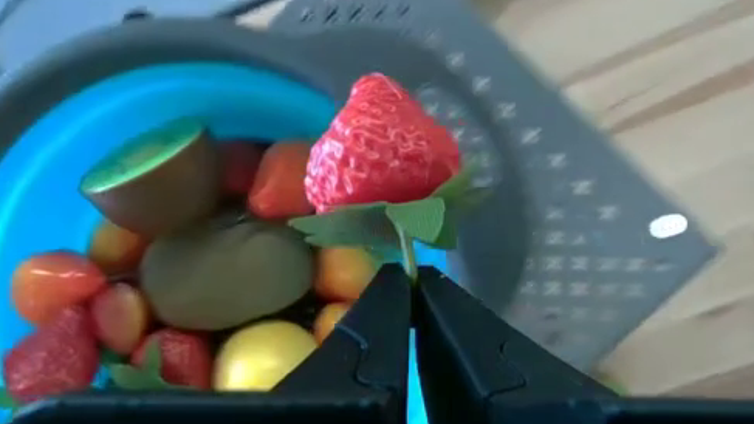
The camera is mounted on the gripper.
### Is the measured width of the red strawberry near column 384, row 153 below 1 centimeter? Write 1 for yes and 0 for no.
0

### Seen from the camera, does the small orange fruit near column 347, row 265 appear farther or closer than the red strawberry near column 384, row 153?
farther

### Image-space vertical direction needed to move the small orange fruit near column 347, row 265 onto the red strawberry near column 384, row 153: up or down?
up

